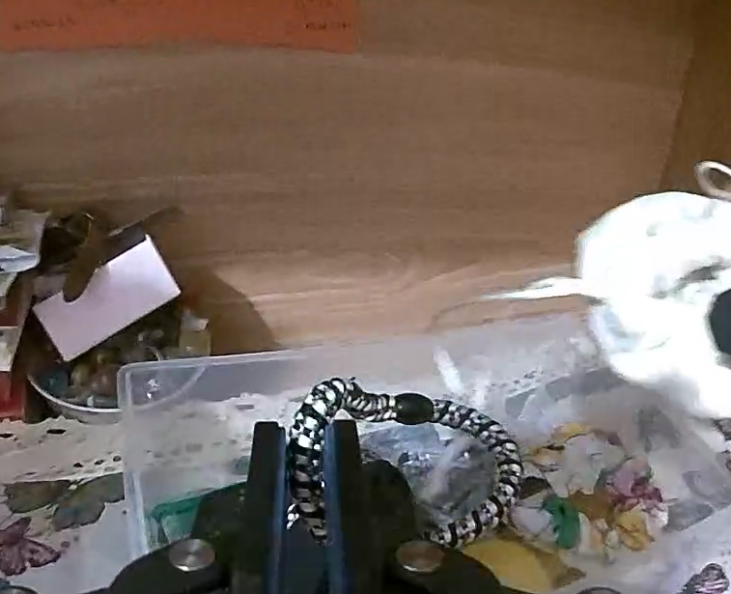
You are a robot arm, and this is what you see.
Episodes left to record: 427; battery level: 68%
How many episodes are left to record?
There are 427 episodes left to record.
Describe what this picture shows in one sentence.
A black gripper holds a black-and-white braided loop over a clear plastic container, with a wooden panel behind, a bowl of small items on the left and a white object on the right.
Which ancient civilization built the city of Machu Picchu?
Machu Picchu was built by the Inca.
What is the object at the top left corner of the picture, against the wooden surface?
It is an orange piece of paper or card with faint writing on it.
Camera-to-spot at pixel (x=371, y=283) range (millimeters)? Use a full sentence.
The picture puts the spot at pixel (x=371, y=283) at a depth of 431 millimetres.
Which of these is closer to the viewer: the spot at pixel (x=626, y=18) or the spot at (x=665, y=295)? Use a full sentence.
Between the spot at pixel (x=626, y=18) and the spot at (x=665, y=295), the lens is nearest to the spot at (x=665, y=295).
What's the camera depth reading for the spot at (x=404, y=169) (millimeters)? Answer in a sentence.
The camera's distance to the spot at (x=404, y=169) comes out to 394 millimetres.
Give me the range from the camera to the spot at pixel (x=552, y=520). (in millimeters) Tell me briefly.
The spot at pixel (x=552, y=520) sits 236 millimetres from the camera.
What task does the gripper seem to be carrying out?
Picking up or placing a braided band
